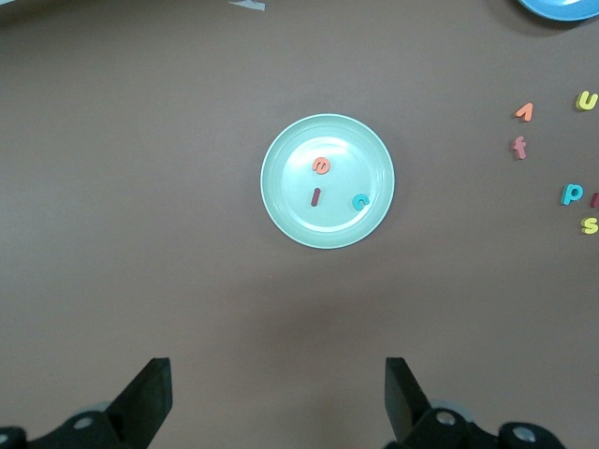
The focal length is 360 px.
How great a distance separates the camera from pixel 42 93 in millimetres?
555

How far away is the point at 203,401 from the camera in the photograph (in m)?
0.611

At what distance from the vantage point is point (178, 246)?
578 mm

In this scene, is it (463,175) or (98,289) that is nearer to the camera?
(463,175)

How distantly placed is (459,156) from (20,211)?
2.293ft

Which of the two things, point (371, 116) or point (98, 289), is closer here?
point (371, 116)

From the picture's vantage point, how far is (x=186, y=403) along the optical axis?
0.612 meters

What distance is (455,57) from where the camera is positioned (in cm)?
53.1

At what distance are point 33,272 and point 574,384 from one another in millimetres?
905

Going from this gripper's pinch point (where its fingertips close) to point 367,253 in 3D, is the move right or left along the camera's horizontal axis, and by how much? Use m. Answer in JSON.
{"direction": "right", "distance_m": 0.112}

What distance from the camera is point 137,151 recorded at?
562 mm

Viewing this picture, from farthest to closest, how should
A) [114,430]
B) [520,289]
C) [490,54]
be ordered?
[520,289] → [490,54] → [114,430]

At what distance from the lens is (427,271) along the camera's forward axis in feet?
1.874

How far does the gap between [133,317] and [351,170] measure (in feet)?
1.400

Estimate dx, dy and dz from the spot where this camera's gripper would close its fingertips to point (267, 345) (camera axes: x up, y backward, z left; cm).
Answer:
(-13.0, -43.0, 4.7)

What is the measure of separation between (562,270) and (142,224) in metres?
0.668

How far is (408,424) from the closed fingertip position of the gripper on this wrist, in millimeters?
65

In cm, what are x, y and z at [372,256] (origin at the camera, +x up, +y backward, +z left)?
(-4.4, -57.1, -10.9)

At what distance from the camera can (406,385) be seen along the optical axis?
12.4 centimetres

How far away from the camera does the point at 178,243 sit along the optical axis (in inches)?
22.75

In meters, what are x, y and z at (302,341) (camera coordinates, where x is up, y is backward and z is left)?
(-0.185, -0.591, -0.001)

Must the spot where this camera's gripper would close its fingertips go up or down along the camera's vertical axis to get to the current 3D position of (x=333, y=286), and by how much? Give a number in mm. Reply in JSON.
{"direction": "down", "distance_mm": 30}

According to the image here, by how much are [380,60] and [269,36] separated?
169 millimetres

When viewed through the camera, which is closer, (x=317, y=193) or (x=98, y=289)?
(x=317, y=193)

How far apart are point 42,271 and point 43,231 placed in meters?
0.067

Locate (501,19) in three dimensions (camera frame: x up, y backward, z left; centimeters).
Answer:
(30.5, -52.2, -28.9)

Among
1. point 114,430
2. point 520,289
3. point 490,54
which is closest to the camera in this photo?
point 114,430
